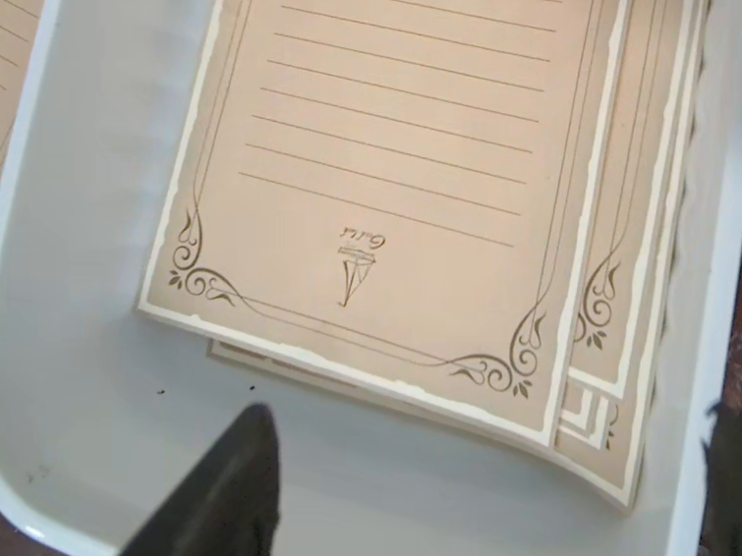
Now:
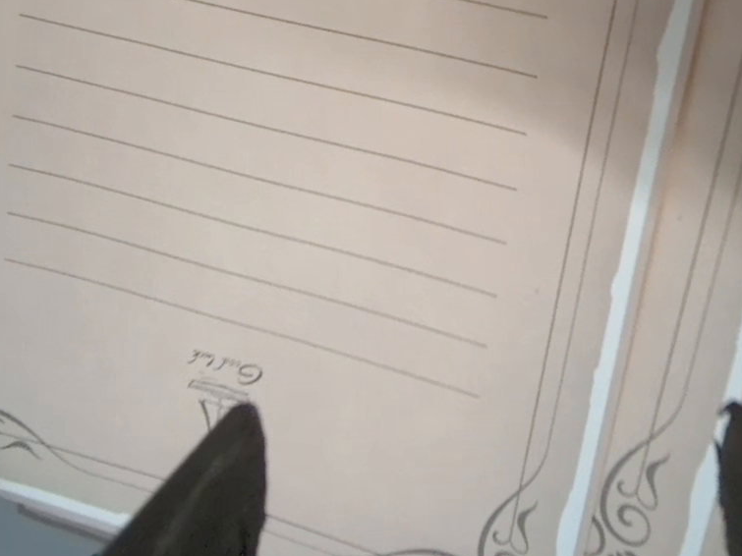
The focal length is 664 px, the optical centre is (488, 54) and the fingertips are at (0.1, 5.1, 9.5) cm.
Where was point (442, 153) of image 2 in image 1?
[498, 104]
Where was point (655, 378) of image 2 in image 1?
[612, 217]
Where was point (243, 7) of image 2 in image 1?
[397, 28]
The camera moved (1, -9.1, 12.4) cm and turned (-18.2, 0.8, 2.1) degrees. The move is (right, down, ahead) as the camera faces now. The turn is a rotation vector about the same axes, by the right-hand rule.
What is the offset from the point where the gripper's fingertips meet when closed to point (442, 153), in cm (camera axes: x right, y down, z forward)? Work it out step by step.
Same point in image 1: (498, 104)
Lens distortion: small
Without the rotation = (498, 104) rotated by (18.2, -0.8, -2.1) degrees = (487, -110)
Disparity in y = -110 − 153 = -263 px
Pixels from centre = -110 − 54 = -164 px
Depth = (focal length × move down − pixels from centre × move ahead) ÷ disparity = (664 × (-9.1) − (-164) × 12.4) ÷ (-263) = (-6042.4 − (-2033.6)) ÷ (-263) = -4008.8 ÷ (-263) = 15.2 cm
Right of the camera ≈ -1.0 cm
Down from the camera ≈ 2.1 cm
From the fingertips = (right, down, depth) − fingertips = (-1.0, 2.1, 15.2) − (0.1, 5.1, 9.5) = (-1.1, -3.0, 5.7) cm
Is that point where the fingertips would close? no
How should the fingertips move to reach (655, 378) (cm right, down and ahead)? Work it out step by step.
Same point in image 1: (612, 217)
Lens distortion: small
Without the rotation = (612, 217) rotated by (18.2, -0.8, -2.1) degrees = (601, -2)
Disparity in y = -2 − 378 = -380 px
Pixels from centre = -2 − 54 = -56 px
Depth = (focal length × move down − pixels from centre × move ahead) ÷ disparity = (664 × (-9.1) − (-56) × 12.4) ÷ (-380) = (-6042.4 − (-694.4)) ÷ (-380) = -5348 ÷ (-380) = 14.1 cm
Right of the camera ≈ 3.6 cm
Down from the camera ≈ 6.4 cm
From the fingertips = (right, down, depth) − fingertips = (3.6, 6.4, 14.1) − (0.1, 5.1, 9.5) = (3.5, 1.3, 4.6) cm
Is that point where the fingertips would close? no
